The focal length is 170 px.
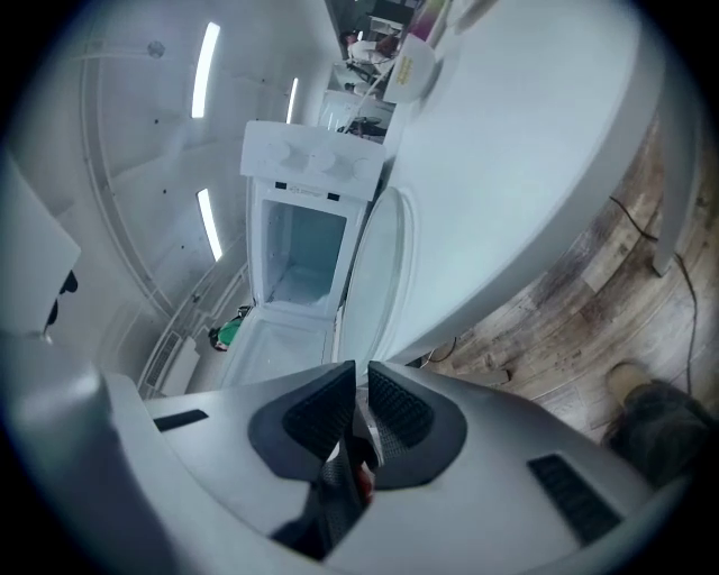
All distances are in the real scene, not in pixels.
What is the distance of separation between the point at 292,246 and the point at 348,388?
608 mm

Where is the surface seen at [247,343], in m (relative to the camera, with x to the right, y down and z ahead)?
(-0.267, 0.141, 0.342)

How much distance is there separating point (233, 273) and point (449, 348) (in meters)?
4.188

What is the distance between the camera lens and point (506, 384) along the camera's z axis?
0.521m

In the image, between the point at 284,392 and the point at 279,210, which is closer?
the point at 284,392

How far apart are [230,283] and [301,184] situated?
3.895m

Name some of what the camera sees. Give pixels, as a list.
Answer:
- plate (376,264)

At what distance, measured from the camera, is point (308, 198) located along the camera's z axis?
0.976ft

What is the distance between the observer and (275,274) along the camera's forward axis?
1.668 ft

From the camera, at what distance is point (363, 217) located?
323mm

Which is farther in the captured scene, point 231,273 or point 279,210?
point 231,273

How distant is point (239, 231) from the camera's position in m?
3.861

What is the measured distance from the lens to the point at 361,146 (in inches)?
8.85

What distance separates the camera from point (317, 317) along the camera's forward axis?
464 millimetres

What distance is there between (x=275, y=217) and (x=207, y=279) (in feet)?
11.935

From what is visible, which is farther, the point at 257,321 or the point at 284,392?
the point at 257,321

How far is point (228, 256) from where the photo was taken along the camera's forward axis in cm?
340.5

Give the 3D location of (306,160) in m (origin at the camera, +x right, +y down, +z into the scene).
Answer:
(-0.089, -0.197, 0.231)
